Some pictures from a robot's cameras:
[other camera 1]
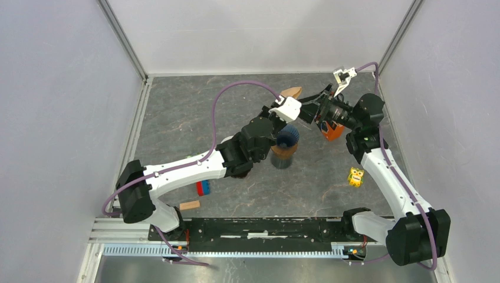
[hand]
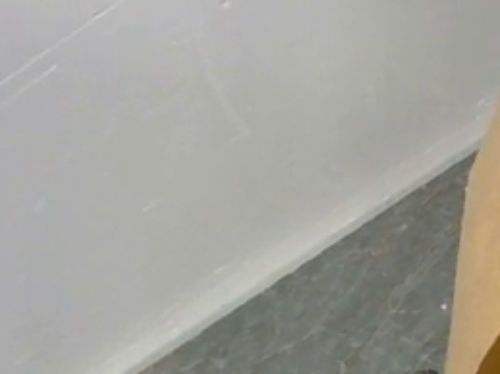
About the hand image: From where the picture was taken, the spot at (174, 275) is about 70.6 cm away.
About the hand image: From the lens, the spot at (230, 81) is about 62.4 cm away.
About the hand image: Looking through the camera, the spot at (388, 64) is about 63.6 cm away.
